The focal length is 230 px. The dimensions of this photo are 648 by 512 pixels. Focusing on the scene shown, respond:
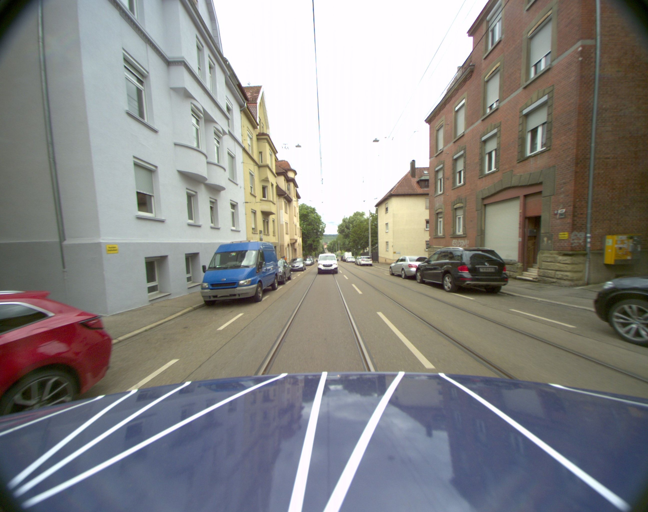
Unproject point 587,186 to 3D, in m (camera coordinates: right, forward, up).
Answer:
(9.25, 8.02, 2.54)

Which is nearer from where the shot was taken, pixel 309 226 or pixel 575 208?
pixel 575 208

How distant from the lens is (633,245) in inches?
309

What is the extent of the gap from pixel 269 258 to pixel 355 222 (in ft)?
227

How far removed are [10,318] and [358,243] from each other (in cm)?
6625

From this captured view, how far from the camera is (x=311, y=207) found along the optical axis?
6518 centimetres

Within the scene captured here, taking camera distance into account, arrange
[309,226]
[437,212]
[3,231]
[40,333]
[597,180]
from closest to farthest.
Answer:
[40,333]
[3,231]
[597,180]
[437,212]
[309,226]

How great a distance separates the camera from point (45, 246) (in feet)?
19.8

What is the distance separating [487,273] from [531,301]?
1512 millimetres

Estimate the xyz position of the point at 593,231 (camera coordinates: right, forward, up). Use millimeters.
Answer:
(9654, 8181, 987)

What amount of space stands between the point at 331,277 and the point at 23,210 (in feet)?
49.3

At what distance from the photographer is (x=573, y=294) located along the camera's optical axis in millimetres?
7955

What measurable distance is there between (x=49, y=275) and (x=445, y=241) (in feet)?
64.6

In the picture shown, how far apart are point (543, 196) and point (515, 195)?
1.30m

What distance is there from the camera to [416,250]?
99.6 feet

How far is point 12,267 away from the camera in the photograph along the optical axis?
6.04 metres

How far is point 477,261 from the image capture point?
8165 millimetres

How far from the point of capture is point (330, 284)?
43.7 ft

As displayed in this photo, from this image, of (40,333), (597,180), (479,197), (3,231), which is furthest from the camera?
(479,197)

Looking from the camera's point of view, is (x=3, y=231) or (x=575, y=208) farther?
(x=575, y=208)

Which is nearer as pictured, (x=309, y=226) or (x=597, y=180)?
(x=597, y=180)

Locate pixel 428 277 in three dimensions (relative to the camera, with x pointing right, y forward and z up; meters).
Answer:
(4.87, 10.78, -0.89)

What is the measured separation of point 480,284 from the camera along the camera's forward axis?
7933mm
